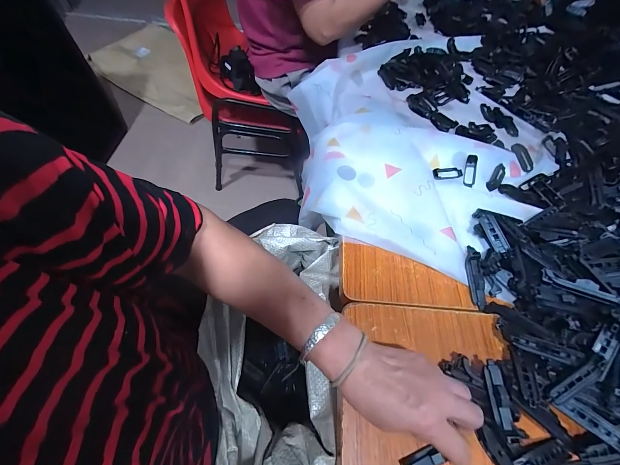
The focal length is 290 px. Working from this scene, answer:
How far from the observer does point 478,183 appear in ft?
1.552

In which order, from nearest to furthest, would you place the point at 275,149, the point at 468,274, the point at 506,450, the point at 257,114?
the point at 506,450
the point at 468,274
the point at 257,114
the point at 275,149

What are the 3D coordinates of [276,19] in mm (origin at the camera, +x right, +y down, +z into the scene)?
(-75, -477, 653)

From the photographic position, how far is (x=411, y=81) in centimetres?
61.6

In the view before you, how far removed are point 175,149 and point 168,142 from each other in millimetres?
48

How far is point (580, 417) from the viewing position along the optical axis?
0.293m

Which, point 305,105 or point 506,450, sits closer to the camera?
point 506,450

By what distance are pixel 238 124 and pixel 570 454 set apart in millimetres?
983

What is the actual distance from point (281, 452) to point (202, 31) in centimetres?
107.7

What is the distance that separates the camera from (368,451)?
301 millimetres

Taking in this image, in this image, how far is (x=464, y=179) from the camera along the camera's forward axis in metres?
0.480

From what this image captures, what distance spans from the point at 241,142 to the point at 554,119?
0.815 metres

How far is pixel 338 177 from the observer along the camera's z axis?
18.64 inches

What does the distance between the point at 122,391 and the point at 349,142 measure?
45.4 centimetres

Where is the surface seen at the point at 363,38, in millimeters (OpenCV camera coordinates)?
(132, -474, 713)

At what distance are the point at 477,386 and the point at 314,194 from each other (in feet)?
1.119

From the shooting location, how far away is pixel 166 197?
28.0cm

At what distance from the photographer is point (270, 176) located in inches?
48.31

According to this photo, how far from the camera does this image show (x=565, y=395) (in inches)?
11.90

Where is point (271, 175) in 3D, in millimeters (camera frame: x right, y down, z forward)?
(-164, -238, 1226)

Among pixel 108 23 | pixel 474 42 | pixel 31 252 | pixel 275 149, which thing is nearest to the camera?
pixel 31 252

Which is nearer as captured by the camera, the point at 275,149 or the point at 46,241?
the point at 46,241

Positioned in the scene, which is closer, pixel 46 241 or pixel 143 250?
pixel 46 241
